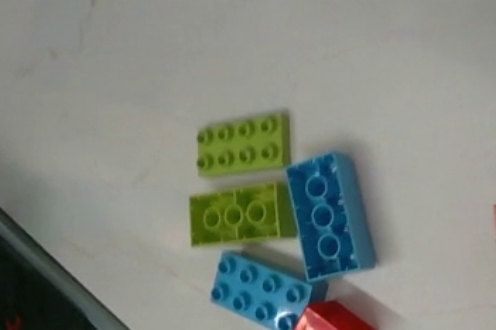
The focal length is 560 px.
> In a horizontally flipped copy of this photo, which side of the blue brick near (332,216) would the green brick near (243,143) be on: right or left?
right
> With a gradient filter shading the upper part of the frame, which of the blue brick near (332,216) or the green brick near (243,143) receives heavier shading?
the green brick
